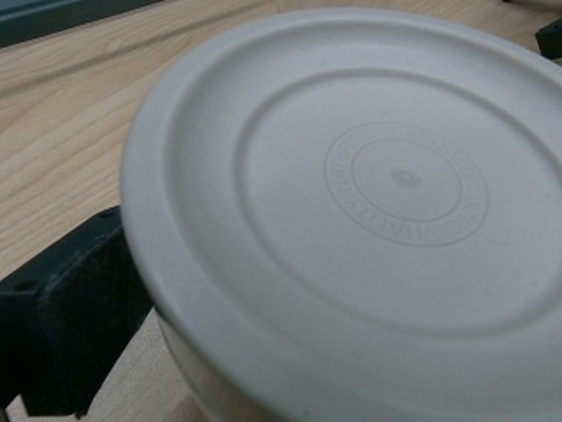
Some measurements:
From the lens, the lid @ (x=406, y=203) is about 2 in away.
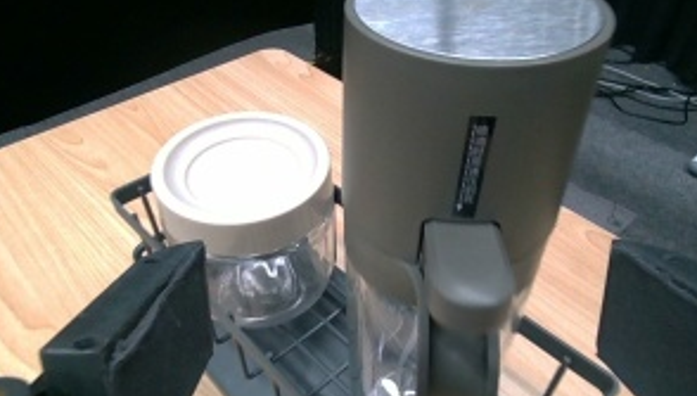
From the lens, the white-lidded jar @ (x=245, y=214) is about 8 in away.
